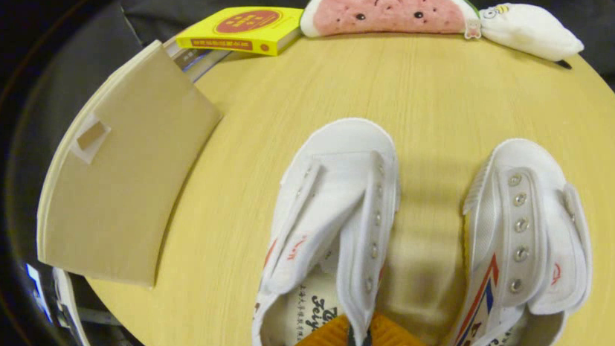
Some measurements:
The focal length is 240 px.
Distance of the pale wooden tabletop near x=420, y=105 from the lens? -> 24.0 centimeters
Find the distance between pixel x=199, y=228 and the camera. -> 23.4 centimeters
Give the 3D distance separating the pale wooden tabletop near x=420, y=105 and pixel x=435, y=147. -> 7.0 centimeters
I need the actual distance from pixel x=174, y=243 to pixel x=398, y=81, not the on-screen one. -> 34.8 centimeters
